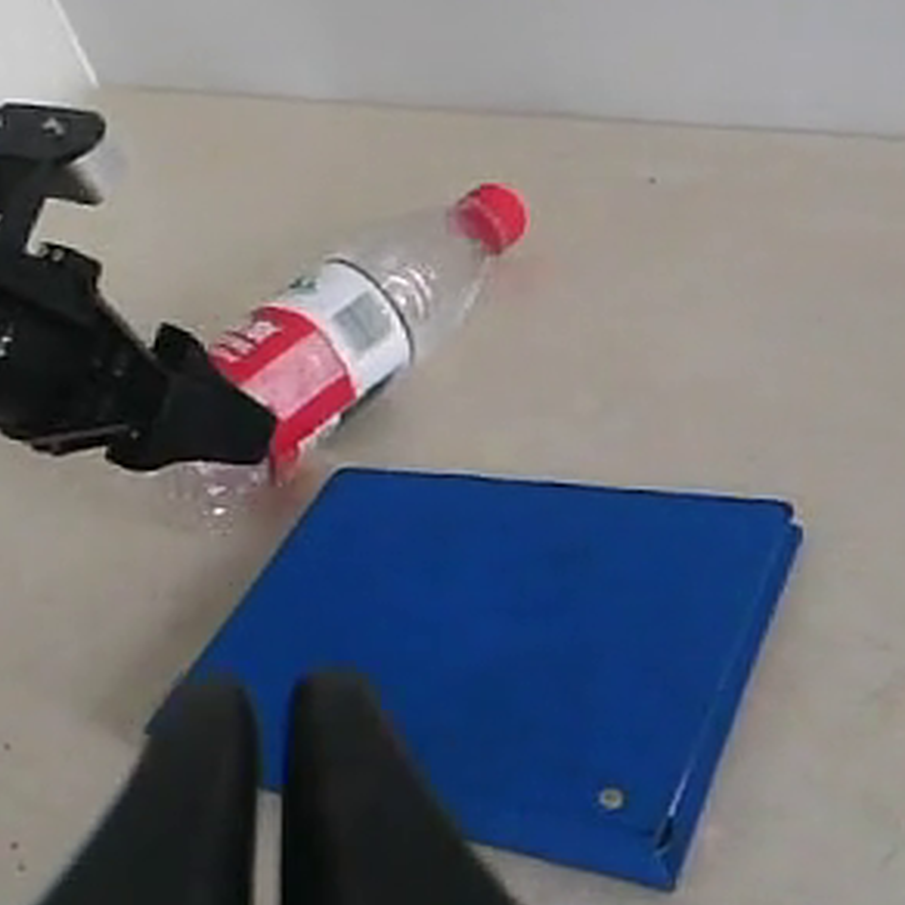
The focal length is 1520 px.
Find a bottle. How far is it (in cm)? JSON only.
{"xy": [388, 295], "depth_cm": 69.9}
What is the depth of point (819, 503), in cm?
54.5
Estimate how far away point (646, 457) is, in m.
0.598
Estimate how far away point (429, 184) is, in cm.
84.2
